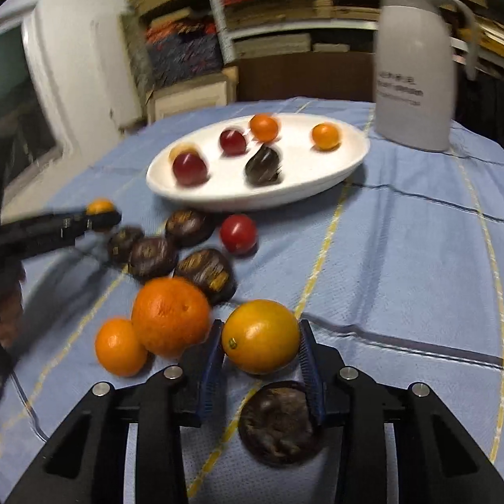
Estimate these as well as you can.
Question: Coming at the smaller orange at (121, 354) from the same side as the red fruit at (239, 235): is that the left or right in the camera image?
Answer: Right.

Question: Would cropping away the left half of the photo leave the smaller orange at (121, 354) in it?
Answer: No.

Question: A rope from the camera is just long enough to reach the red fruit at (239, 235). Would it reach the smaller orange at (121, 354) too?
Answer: Yes.

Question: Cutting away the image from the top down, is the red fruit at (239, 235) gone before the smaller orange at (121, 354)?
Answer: Yes.

